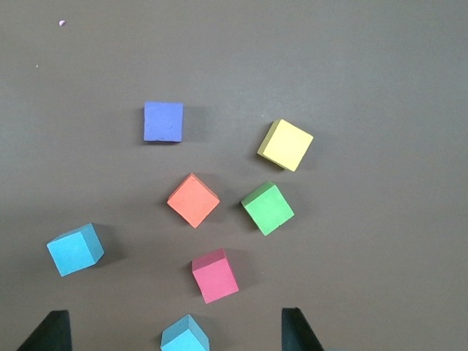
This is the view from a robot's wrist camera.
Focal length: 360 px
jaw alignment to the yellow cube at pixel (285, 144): right 14.7 cm and up 7.4 cm
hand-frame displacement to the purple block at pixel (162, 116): left 4.3 cm, up 11.7 cm and forward 40.5 cm
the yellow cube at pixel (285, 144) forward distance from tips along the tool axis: 40.1 cm
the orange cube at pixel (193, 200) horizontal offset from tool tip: right 0.3 cm
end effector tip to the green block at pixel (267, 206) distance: 41.4 cm
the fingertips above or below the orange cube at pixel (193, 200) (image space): below
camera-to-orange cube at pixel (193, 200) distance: 56.5 cm
